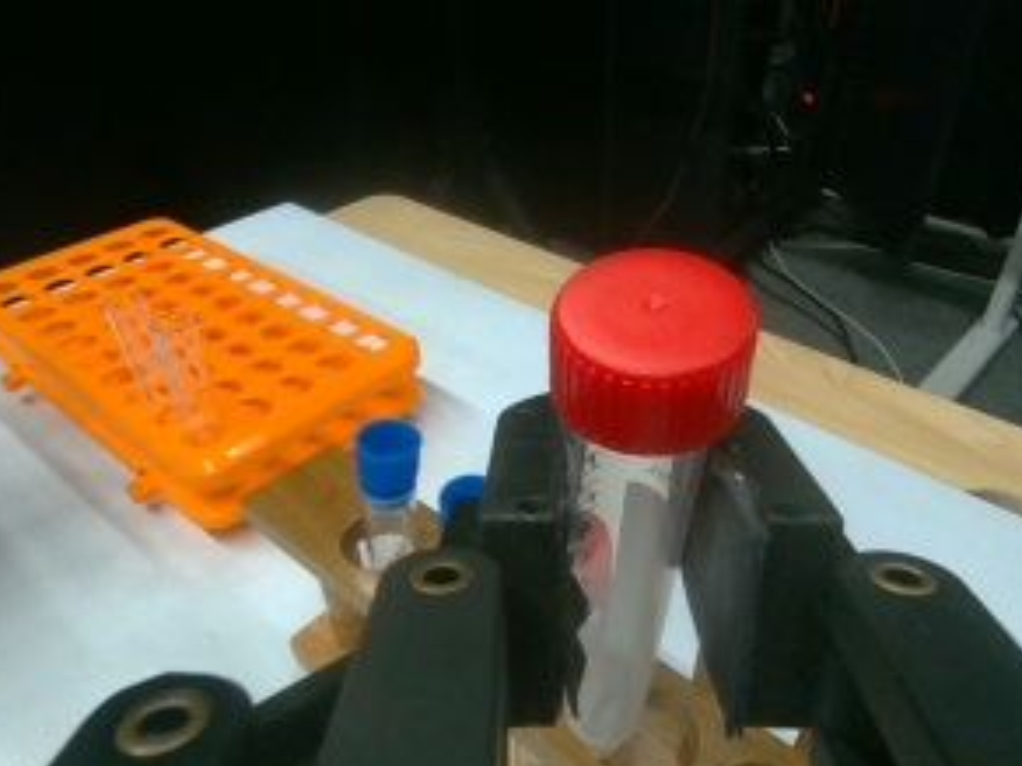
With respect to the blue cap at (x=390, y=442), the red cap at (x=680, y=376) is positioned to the right in the frame.
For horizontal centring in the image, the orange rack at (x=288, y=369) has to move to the right.
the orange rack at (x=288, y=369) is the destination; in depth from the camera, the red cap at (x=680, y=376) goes farther
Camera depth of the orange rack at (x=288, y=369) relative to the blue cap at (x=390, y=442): farther.
